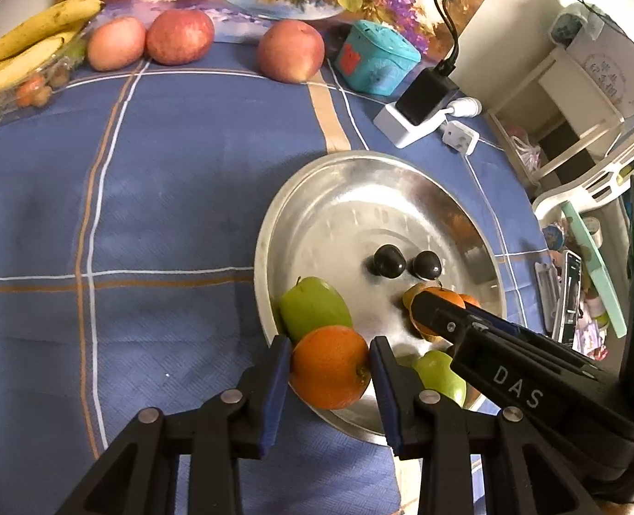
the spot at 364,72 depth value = 29.2 cm.
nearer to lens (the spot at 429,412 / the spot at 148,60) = The spot at 429,412.
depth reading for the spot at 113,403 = 12.1 cm.
